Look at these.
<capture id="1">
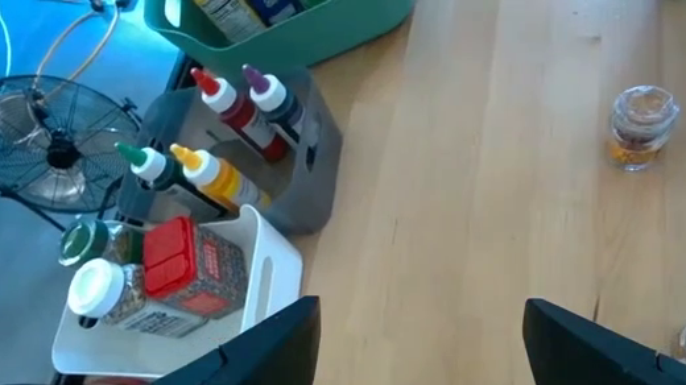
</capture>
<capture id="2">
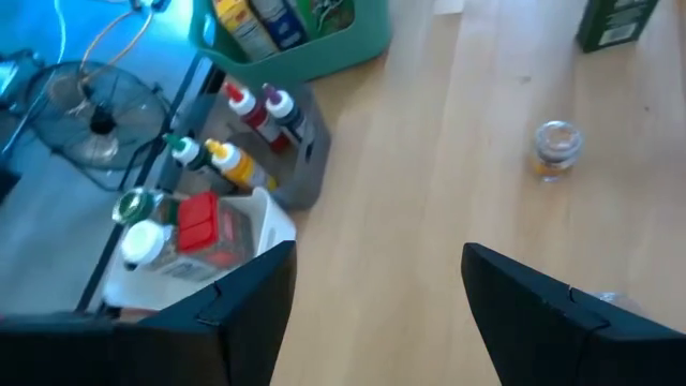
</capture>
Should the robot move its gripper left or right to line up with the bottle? left
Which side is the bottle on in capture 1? left
